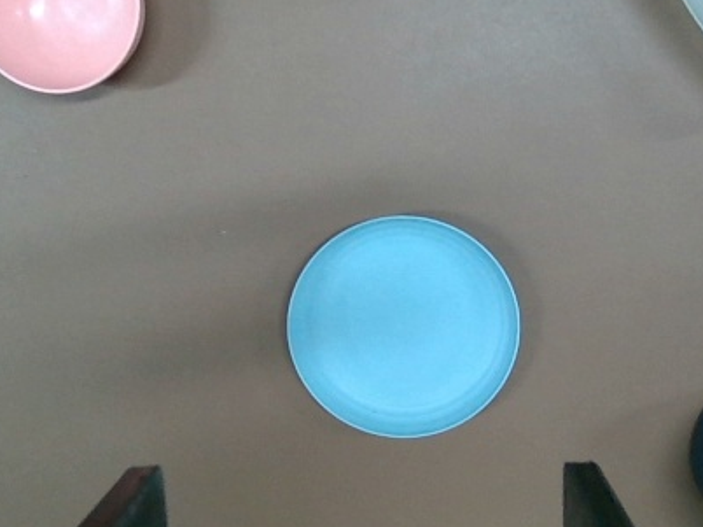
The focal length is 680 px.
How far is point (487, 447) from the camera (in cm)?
62.1
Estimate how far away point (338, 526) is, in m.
0.638
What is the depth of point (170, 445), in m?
0.626
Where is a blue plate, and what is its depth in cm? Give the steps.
Pixel: (403, 324)
Edge pixels: (287, 327), (520, 327)
Size in pixels = 520 − 287 = 233 px
Real size ≈ 20.2 cm
Distance = focal length × real size ÷ size in pixels = 680 × 20.2 ÷ 233 = 59.0 cm
